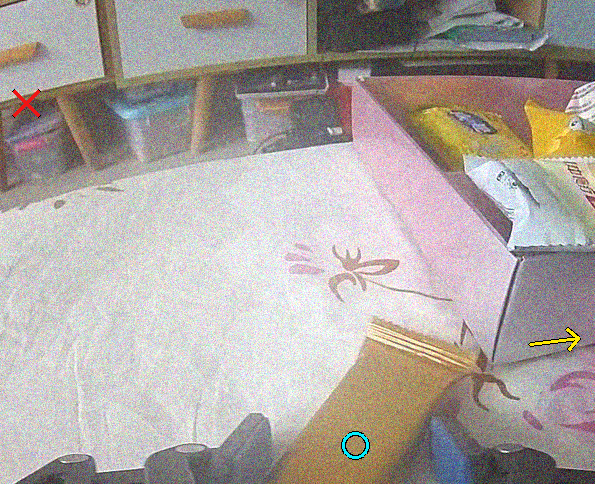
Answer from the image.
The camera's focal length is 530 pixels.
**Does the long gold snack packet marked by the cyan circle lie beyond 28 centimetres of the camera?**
Nope

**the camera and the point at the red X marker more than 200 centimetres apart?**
Nope

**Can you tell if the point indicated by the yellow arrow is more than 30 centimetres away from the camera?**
Nope

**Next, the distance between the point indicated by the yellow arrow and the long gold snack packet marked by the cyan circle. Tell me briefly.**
Around 9.7 centimetres.

